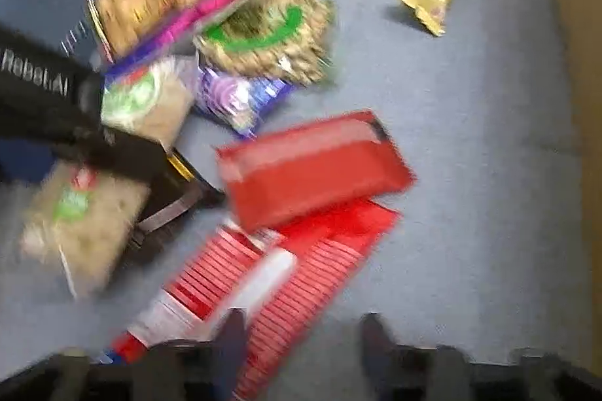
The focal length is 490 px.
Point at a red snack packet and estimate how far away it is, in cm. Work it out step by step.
Position in the image: (303, 169)
Endpoints: (227, 192), (394, 146)
Span in the image = sqrt((394 - 227)^2 + (192 - 146)^2) = 173 px
Actual span: about 8.2 cm
Distance = focal length * actual span / span in the image = 490 * 8.2 / 173 = 23.2 cm
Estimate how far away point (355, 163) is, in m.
0.22
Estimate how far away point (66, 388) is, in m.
0.07
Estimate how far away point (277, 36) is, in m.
0.27
